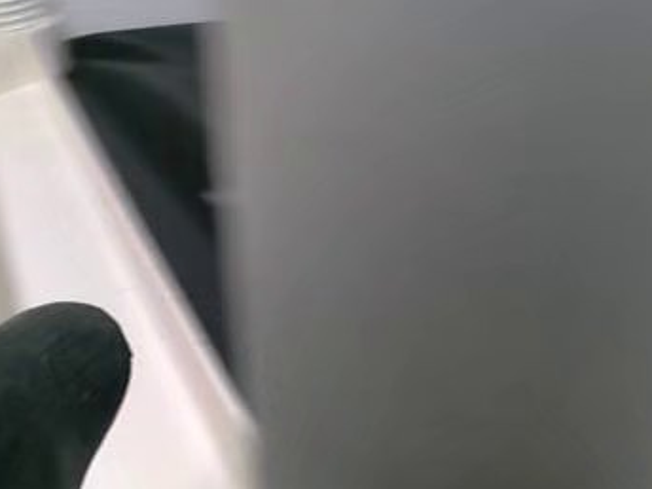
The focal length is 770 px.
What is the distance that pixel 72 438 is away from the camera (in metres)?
0.082

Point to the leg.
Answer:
[512, 279]

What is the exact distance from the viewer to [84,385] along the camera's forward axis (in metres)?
0.081

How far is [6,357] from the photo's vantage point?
0.071 metres

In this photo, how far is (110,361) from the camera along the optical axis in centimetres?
8.4

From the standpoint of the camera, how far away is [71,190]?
30.7 centimetres
